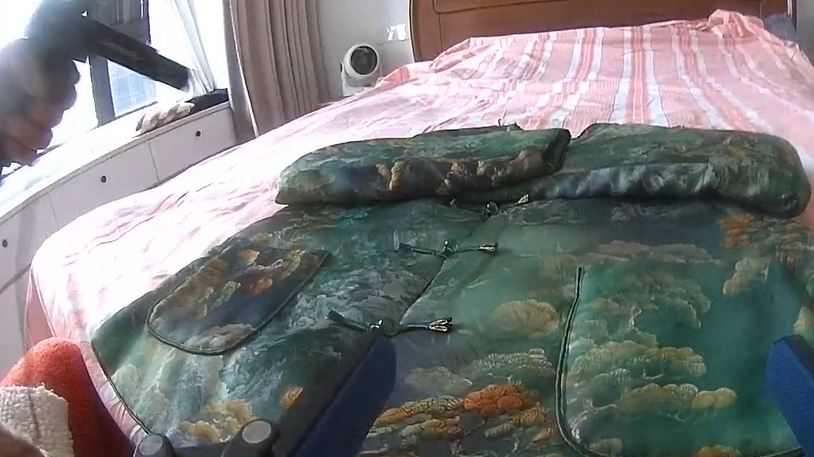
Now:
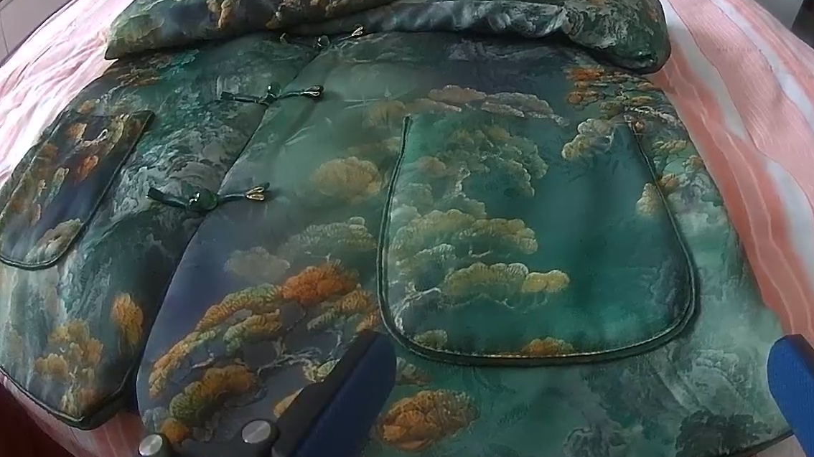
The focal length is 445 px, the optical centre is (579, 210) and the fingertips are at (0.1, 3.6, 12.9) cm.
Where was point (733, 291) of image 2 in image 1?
out of view
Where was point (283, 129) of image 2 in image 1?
[463, 276]
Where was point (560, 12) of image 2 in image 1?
[707, 169]
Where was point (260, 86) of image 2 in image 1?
[436, 241]
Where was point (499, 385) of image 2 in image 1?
out of view
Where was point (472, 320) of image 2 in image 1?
[645, 431]
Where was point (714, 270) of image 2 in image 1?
out of view
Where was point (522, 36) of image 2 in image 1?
[676, 195]
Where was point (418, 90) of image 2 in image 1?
[587, 245]
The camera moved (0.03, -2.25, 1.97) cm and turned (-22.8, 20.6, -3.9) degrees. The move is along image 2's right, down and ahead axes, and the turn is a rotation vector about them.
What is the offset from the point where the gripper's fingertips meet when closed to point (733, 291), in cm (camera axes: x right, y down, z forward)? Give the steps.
Same point in image 1: out of view, so can't triangulate
Estimated depth ≈ 18.5 cm
Right of the camera ≈ 6.8 cm
Down from the camera ≈ 3.6 cm
Offset = (right, down, depth) - fingertips = (6.8, 3.6, 18.5) - (0.1, 3.6, 12.9) = (6.7, 0.0, 5.6) cm
Between the fingers? no
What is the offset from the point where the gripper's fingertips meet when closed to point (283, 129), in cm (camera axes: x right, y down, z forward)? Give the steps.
Same point in image 1: (463, 276)
Lens distortion: too large to triangulate
Estimated depth ≈ 20.5 cm
Right of the camera ≈ -16.5 cm
Down from the camera ≈ -4.5 cm
Offset = (right, down, depth) - fingertips = (-16.5, -4.5, 20.5) - (0.1, 3.6, 12.9) = (-16.6, -8.1, 7.6) cm
Between the fingers? no
